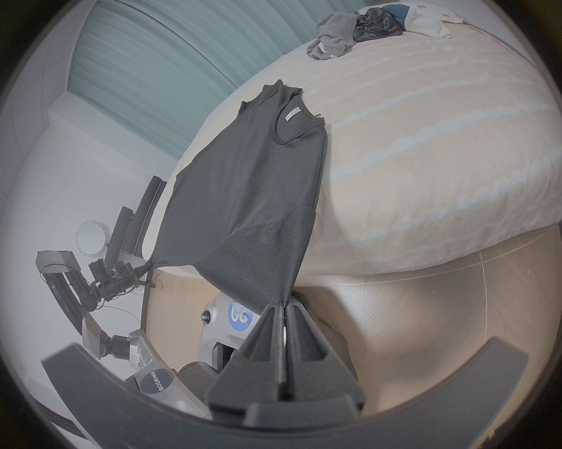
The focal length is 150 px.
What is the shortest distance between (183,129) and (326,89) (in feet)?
7.664

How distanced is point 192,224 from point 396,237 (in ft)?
1.145

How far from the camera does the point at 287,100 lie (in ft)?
0.891

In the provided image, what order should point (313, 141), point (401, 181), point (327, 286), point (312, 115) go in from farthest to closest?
1. point (327, 286)
2. point (312, 115)
3. point (313, 141)
4. point (401, 181)

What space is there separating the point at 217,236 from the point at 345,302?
45.2 centimetres

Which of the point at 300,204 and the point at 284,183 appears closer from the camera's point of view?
the point at 300,204

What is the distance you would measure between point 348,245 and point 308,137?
0.461 feet

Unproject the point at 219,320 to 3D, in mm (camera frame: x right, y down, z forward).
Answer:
(-176, 279, 376)

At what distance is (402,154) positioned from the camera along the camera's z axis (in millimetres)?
108

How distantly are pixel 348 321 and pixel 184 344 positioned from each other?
1222 mm

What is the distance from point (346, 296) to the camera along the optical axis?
1.478 feet

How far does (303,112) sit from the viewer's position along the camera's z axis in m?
0.216

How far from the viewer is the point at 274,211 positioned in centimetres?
16.4

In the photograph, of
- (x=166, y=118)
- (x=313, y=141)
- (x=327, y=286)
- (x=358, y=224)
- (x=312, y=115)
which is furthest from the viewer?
(x=166, y=118)

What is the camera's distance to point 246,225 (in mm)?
182

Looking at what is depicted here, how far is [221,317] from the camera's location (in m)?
0.379

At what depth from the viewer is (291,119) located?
0.222 m

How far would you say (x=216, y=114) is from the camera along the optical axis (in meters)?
0.901

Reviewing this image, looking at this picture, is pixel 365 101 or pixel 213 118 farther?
pixel 213 118

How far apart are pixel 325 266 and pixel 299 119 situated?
23.1 centimetres

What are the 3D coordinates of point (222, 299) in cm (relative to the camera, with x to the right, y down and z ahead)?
(-17.5, 22.8, 41.1)

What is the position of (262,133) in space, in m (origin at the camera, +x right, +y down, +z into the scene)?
(-0.032, -0.166, 0.253)

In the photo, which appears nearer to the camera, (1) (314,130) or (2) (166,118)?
(1) (314,130)
